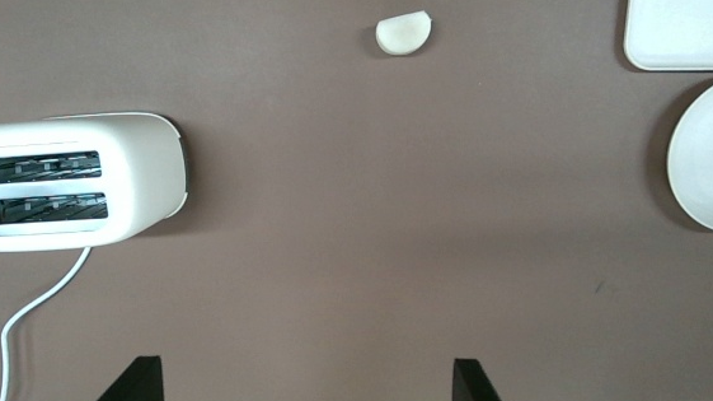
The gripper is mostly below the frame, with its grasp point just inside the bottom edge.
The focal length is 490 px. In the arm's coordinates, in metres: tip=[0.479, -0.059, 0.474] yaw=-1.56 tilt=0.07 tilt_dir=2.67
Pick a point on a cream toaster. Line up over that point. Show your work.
Cream toaster: at (56, 180)
Spot straight below the gripper: (343, 193)
Error right in the picture ≈ -0.285 m
Error up in the picture ≈ 0.038 m
Picture right, in the arm's axes = (cos(yaw), sin(yaw)) = (cos(-1.56), sin(-1.56)) = (0.011, -1.000)
Picture up, in the arm's axes = (-sin(yaw), cos(yaw)) = (1.000, 0.011)
Move = error right × picture right + error up × picture up = -0.285 × (0.011, -1.000) + 0.038 × (1.000, 0.011) = (0.035, 0.285) m
Target = tip + move = (0.479, -0.059) + (0.035, 0.285) = (0.514, 0.226) m
Length of the move = √(0.035² + 0.285²) = 0.287 m
Lined up already (within 0.02 m)? 0.287 ≥ 0.02, so no
